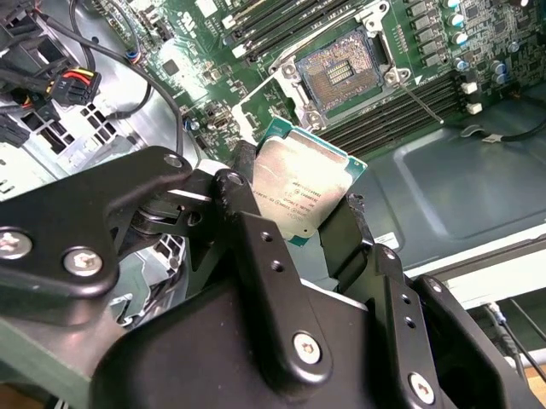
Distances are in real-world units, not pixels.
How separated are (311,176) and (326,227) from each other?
26 mm

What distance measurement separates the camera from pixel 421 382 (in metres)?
0.07

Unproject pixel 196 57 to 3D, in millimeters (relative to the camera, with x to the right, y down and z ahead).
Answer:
(-62, -119, 276)

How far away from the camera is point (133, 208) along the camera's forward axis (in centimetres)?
9.0

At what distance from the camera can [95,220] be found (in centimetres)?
7.2

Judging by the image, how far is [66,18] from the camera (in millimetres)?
253

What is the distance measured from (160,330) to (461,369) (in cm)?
8.1

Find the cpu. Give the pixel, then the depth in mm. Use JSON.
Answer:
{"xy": [303, 192], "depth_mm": 147}

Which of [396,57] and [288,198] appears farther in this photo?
[396,57]

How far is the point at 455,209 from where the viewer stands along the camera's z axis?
0.785 feet

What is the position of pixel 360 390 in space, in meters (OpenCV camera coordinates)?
(0.018, 0.039, 0.068)

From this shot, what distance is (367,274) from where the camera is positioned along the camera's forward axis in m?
0.11

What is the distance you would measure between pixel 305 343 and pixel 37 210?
0.197 ft

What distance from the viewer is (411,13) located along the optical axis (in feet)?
0.82

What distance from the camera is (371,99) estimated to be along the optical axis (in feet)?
0.96

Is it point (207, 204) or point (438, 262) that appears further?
point (438, 262)

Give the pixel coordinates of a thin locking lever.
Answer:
(420, 104)

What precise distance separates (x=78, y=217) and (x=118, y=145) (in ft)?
0.65
